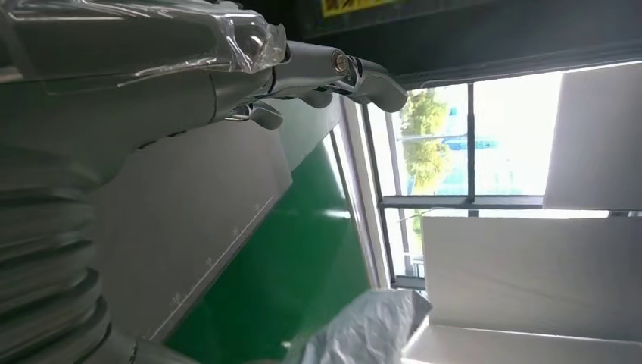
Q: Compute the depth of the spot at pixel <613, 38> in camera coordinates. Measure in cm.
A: 23.6 cm
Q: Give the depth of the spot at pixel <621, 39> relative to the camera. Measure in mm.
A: 235 mm
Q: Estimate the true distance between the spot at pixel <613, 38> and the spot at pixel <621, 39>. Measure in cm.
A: 0.5 cm
